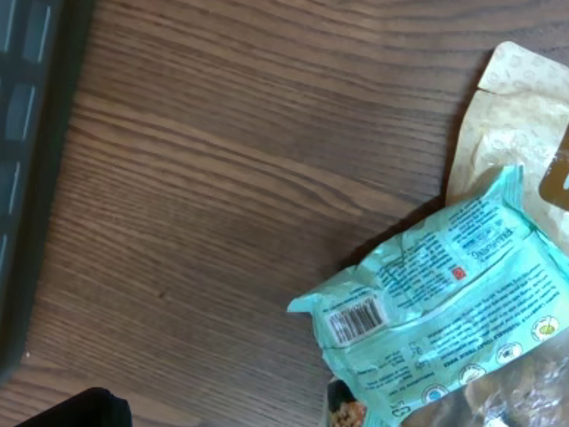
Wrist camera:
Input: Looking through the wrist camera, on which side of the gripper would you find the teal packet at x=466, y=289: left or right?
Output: right
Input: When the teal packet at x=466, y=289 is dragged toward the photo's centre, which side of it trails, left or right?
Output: right
